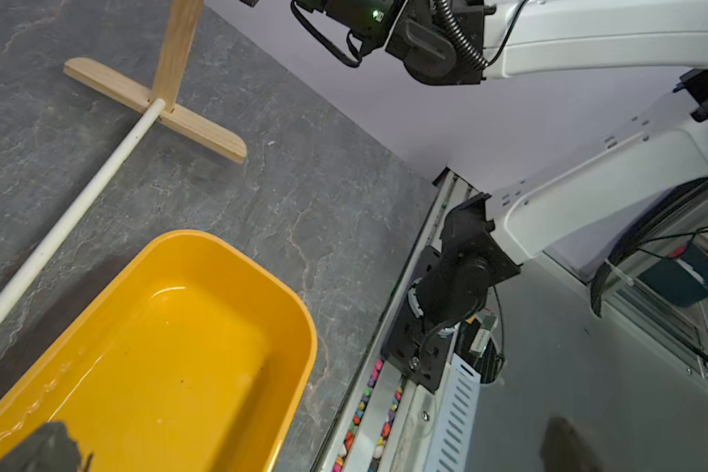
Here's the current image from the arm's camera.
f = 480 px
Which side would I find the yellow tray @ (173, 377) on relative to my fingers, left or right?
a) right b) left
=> b)
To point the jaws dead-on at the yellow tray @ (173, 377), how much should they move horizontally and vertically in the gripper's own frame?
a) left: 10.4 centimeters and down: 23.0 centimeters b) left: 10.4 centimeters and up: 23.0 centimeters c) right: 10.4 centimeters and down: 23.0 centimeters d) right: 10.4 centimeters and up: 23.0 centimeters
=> a)
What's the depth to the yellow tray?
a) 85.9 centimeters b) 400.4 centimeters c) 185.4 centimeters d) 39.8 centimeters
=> d)
